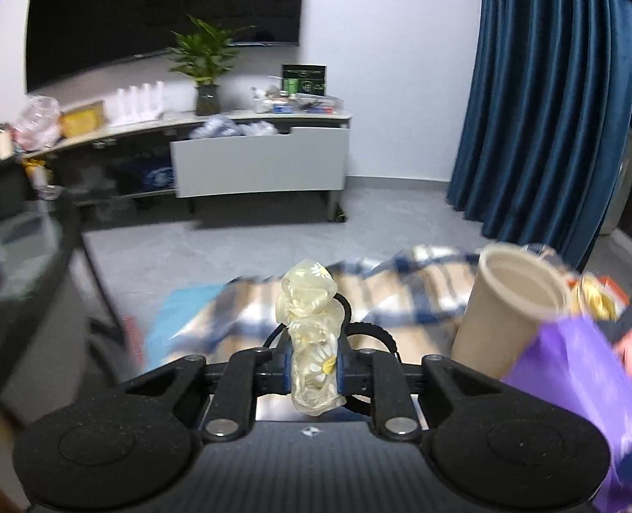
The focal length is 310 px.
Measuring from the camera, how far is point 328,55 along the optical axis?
1.238 m

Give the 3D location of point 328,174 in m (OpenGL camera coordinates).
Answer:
(0.047, 0.304, -1.104)

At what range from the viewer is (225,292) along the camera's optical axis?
0.333 meters

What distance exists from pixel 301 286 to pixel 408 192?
1.688 metres

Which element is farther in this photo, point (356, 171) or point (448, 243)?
point (356, 171)

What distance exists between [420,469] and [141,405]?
0.064 meters

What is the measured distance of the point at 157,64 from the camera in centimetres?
106.7

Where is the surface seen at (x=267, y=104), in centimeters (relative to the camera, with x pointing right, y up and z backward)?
(-18.4, 59.0, -106.3)

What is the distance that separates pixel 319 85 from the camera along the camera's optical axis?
48.20 inches

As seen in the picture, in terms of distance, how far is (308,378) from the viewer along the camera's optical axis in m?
0.125

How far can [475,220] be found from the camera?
1.472m

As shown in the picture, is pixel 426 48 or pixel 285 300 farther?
pixel 426 48

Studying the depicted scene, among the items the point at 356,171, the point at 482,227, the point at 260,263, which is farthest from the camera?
the point at 356,171

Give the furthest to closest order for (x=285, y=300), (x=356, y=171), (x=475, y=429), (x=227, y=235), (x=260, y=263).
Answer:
(x=356, y=171), (x=227, y=235), (x=260, y=263), (x=285, y=300), (x=475, y=429)

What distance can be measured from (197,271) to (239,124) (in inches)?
21.64

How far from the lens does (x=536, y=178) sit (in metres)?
0.975

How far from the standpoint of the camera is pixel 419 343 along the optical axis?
0.291 meters

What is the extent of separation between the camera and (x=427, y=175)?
5.689 feet

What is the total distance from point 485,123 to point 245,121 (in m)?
1.152

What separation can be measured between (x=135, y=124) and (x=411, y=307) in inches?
49.98

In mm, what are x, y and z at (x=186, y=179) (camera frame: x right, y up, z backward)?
(-460, 277, -994)

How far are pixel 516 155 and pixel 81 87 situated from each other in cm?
208.5

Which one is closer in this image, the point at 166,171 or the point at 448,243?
the point at 166,171
